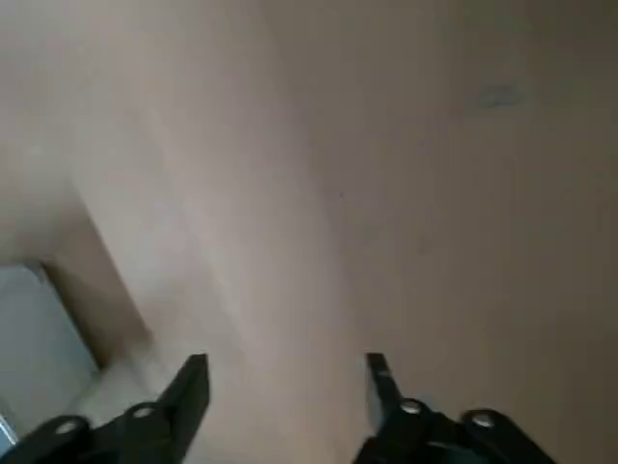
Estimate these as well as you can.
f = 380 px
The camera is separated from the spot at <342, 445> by 46.7 cm.
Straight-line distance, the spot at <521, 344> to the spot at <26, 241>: 54.6 cm.
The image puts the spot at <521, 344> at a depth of 40.4 cm.
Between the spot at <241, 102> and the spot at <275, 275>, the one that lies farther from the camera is the spot at <275, 275>.
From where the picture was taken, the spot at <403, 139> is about 33.9 cm away.
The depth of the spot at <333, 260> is 38.3 cm.
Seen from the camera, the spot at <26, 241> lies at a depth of 39.6 cm.
